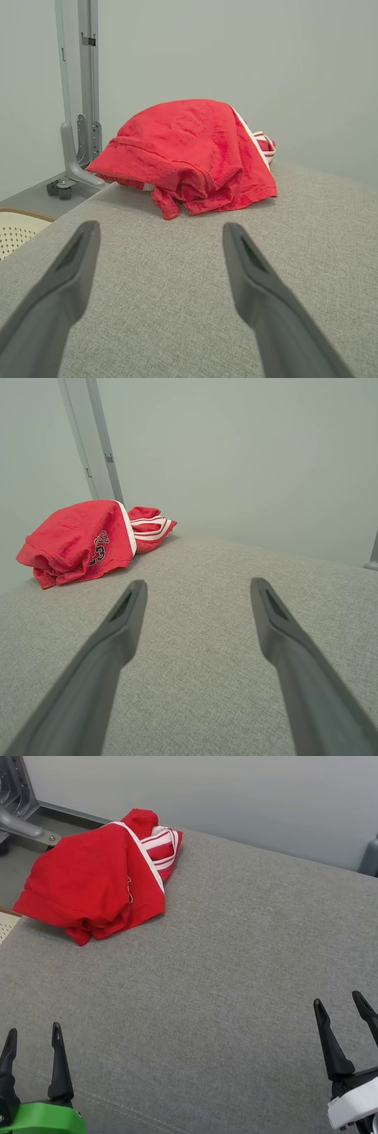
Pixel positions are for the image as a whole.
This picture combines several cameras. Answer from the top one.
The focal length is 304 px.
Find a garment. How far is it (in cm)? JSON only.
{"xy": [189, 156], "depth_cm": 33.9}
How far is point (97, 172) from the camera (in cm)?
37.0
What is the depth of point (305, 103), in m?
0.723
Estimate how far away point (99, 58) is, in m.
0.954
